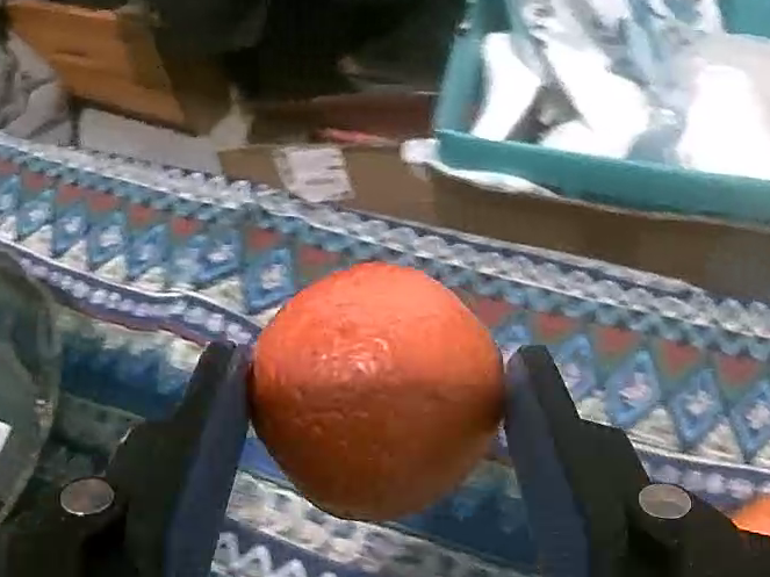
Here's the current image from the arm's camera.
Relative to the large orange @ (376, 380), tell me if the teal crate @ (763, 2) is right or left in the image.
=> right
Is the large orange @ (376, 380) narrow enough relative to a 10 centimetres gripper opening?
=> yep
In image coordinates, must the large orange @ (376, 380) move up or down to reach the teal crate @ (763, 2)?
=> up
From the camera's viewpoint, does the teal crate @ (763, 2) sit closer or farther than the large orange @ (376, 380)?
=> farther
